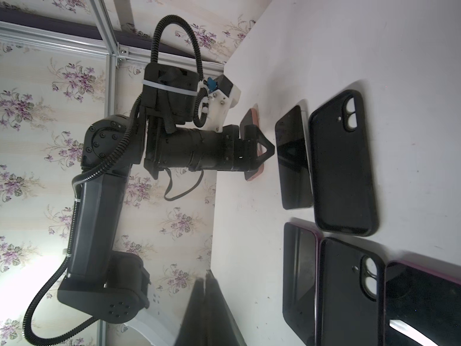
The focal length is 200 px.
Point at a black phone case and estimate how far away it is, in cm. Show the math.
Location: (342, 177)
Edges: (331, 99), (348, 233)
Size in the image = sqrt((348 - 331)^2 + (233 - 99)^2) = 135 px
Actual size: about 15.4 cm
Distance from the camera = focal length * actual size / size in the image = 200 * 15.4 / 135 = 22.8 cm
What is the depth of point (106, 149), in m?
0.245
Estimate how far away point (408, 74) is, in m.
0.178
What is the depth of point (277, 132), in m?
0.356
